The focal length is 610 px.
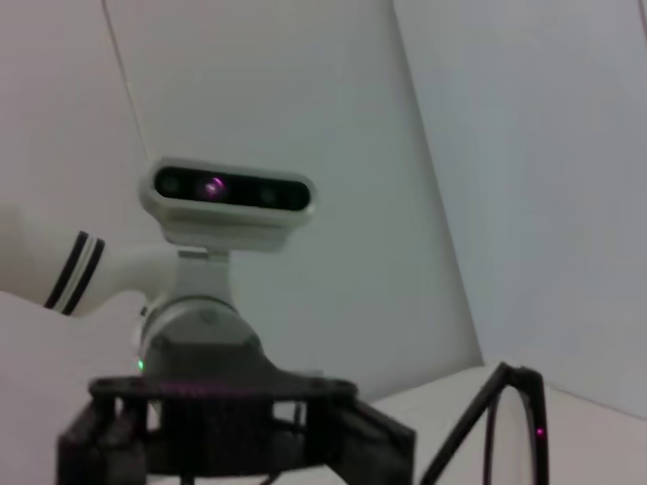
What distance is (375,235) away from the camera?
853mm

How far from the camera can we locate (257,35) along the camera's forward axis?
78.6 centimetres

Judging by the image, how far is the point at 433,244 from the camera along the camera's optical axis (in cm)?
88.0

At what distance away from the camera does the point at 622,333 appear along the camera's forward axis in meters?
0.63

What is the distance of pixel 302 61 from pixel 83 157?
301 mm

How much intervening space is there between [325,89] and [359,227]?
192mm

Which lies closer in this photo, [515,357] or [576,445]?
[576,445]

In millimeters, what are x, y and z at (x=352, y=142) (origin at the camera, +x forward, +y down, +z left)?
(835, -138, -30)

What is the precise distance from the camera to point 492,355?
0.88 m

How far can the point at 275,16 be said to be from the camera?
79.2cm

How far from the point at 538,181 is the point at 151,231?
464 millimetres

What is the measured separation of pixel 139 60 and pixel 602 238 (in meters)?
0.56

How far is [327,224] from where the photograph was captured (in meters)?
0.83

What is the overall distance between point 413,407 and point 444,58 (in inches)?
17.80

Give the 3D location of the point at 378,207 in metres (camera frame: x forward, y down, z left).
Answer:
(0.852, -0.051, -0.067)

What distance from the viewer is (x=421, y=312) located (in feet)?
2.89

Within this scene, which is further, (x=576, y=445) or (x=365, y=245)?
(x=365, y=245)

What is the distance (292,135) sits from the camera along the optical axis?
0.81 metres

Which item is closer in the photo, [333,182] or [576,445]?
[576,445]

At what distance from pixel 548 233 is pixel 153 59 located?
0.51 m

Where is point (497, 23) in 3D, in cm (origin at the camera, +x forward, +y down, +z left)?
(68.6, -24.5, -18.6)
